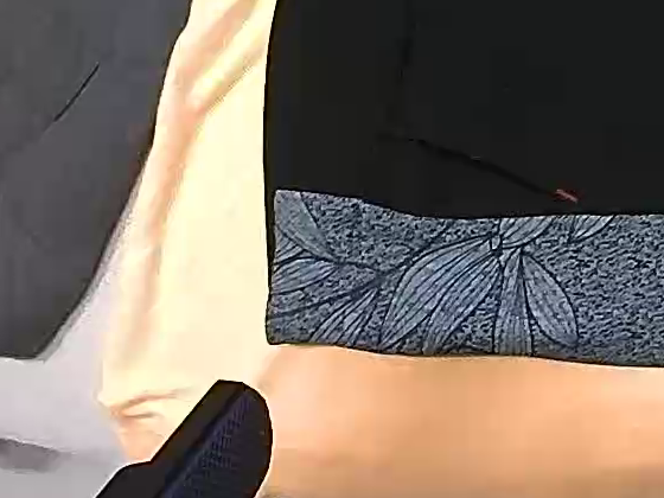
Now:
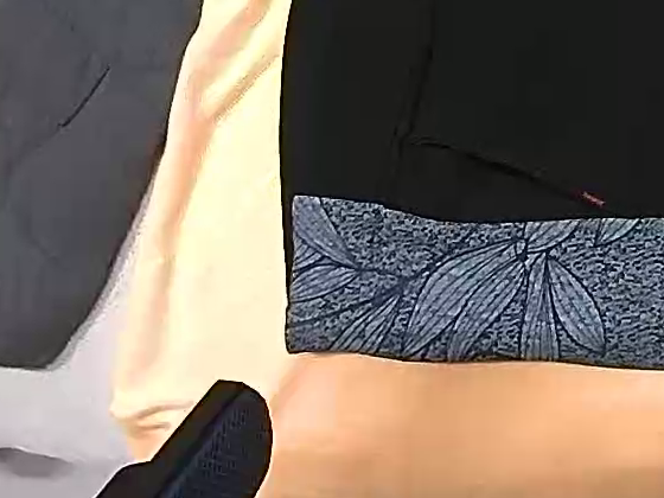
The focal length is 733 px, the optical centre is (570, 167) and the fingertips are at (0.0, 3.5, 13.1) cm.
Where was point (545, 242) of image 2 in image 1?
[519, 238]
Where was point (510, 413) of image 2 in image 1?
[486, 407]
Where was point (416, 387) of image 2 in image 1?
[393, 379]
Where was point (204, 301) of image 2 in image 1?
[189, 292]
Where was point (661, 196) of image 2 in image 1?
[636, 192]
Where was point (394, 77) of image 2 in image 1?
[375, 74]
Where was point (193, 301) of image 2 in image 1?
[179, 292]
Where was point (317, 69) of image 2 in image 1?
[300, 65]
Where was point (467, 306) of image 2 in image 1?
[443, 300]
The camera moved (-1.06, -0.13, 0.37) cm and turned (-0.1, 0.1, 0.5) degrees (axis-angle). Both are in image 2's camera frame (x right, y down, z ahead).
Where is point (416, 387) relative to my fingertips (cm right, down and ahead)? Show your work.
In image 1: (393, 379)
Lens distortion: too large to triangulate
Estimated depth ≈ 30.7 cm
Right of the camera ≈ -6.8 cm
Down from the camera ≈ 9.6 cm
Offset = (right, down, depth) − fingertips = (-6.8, 9.6, 30.7) − (0.0, 3.5, 13.1) = (-6.8, 6.1, 17.6) cm
Is that point where the fingertips would close? no
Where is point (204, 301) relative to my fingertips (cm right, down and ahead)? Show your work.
In image 1: (189, 292)
Lens distortion: too large to triangulate
Estimated depth ≈ 31.5 cm
Right of the camera ≈ -17.5 cm
Down from the camera ≈ 6.4 cm
Offset = (right, down, depth) − fingertips = (-17.5, 6.4, 31.5) − (0.0, 3.5, 13.1) = (-17.5, 2.9, 18.4) cm
Is that point where the fingertips would close? no
